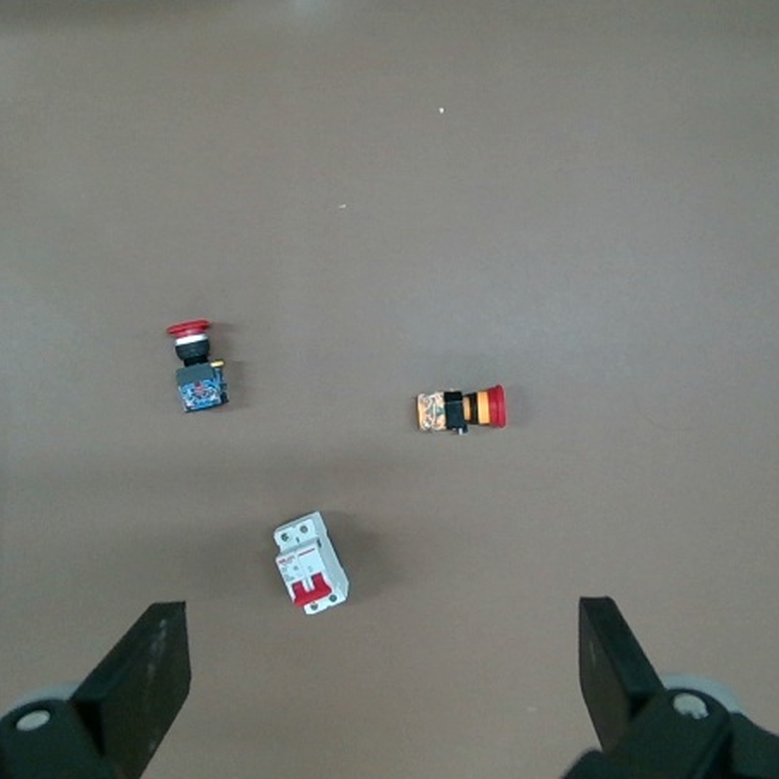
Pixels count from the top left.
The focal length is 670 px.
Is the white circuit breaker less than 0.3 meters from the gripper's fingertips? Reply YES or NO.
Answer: NO
